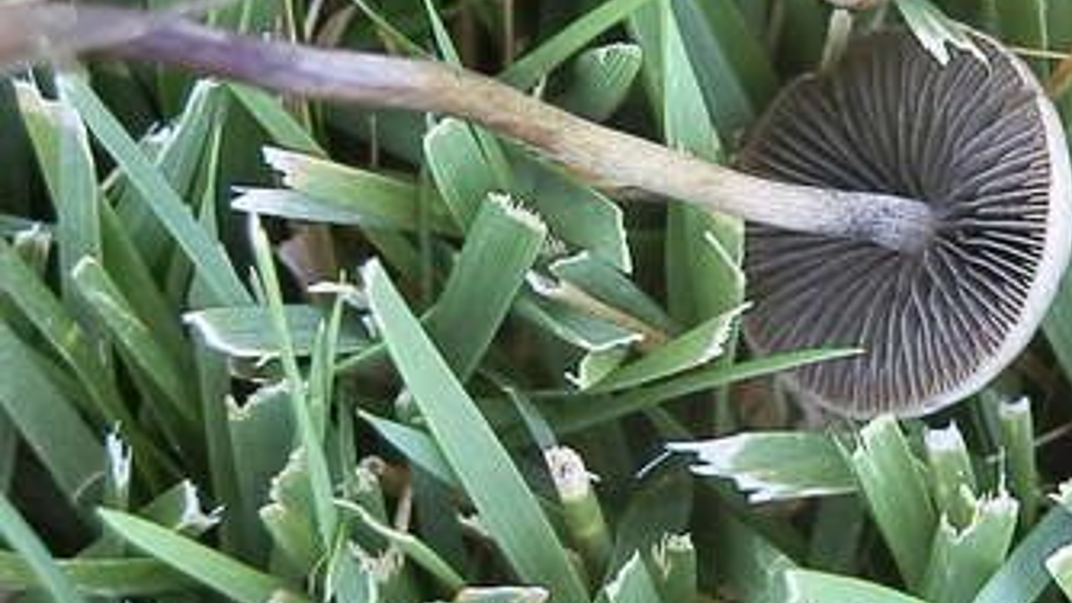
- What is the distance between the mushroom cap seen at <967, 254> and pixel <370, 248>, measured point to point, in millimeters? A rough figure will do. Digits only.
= 41
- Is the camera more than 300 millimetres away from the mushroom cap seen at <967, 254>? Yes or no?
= no
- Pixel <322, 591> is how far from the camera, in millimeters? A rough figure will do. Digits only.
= 220
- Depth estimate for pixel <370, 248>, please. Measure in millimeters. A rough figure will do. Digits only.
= 233
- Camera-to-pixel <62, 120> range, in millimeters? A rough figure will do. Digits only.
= 218
